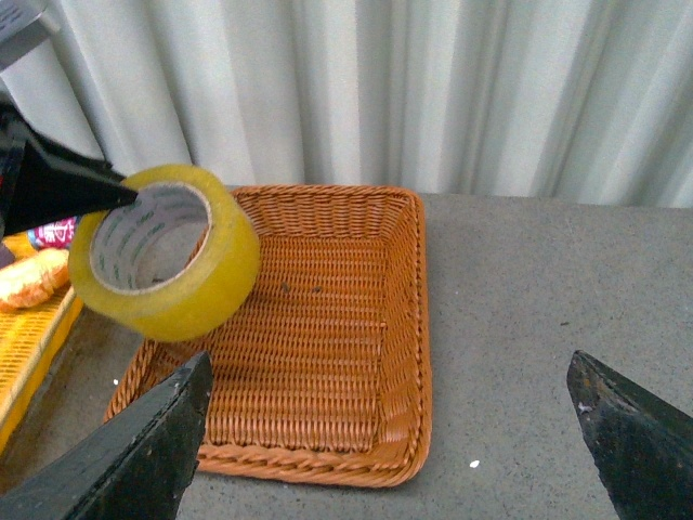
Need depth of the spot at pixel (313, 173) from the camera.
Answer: Its depth is about 67.9 cm.
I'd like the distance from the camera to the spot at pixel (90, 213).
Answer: Depth: 26.0 cm.
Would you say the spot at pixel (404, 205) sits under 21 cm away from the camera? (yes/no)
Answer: No
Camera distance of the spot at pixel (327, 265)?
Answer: Depth: 51.4 cm.
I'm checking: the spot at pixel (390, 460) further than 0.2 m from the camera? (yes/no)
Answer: Yes
